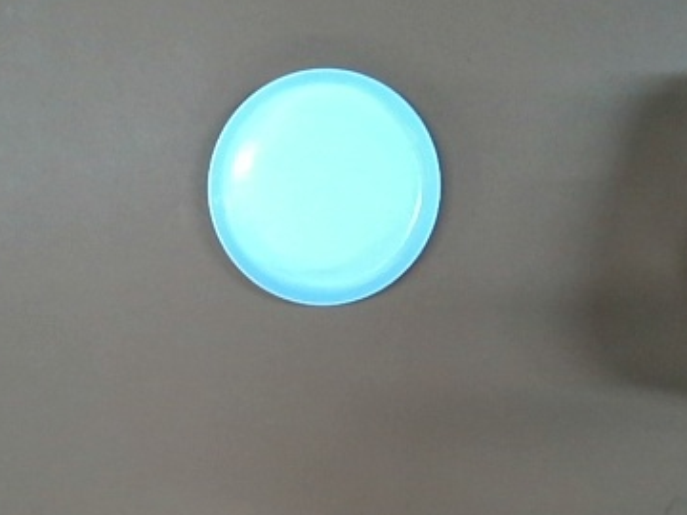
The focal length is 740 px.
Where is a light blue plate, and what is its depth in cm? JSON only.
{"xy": [325, 174], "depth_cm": 59.9}
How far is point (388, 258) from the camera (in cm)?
60.8
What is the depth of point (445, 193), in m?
0.61
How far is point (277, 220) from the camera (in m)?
0.61
